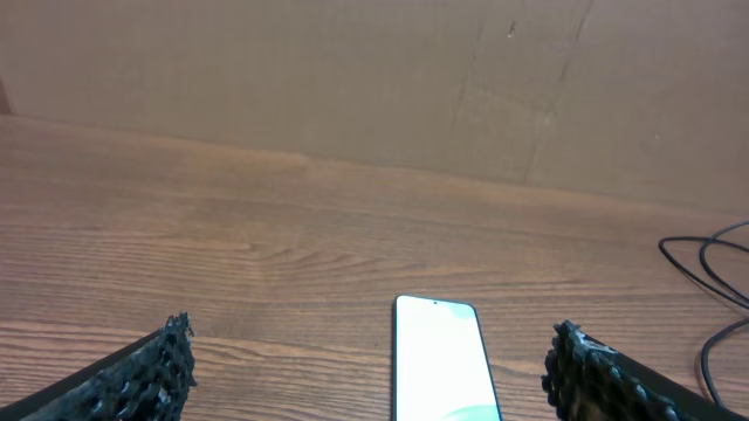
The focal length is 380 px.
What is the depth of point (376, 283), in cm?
37.1
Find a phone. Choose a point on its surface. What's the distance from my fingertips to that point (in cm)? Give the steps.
Where the fingertips would meet: pixel (372, 345), depth ≈ 9.5 cm
Phone: pixel (442, 384), depth ≈ 27.8 cm
Forward = object depth - fingertip depth = 27.8 - 9.5 = 18.3 cm
Right of the fingertips ≈ 5.0 cm
Down from the fingertips ≈ 9.3 cm
Straight-line distance = sqrt(forward^2 + right^2 + down^2) = sqrt(18.3^2 + 5.0^2 + 9.3^2) = 21.1 cm
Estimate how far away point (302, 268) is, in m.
0.373
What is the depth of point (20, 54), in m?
0.533
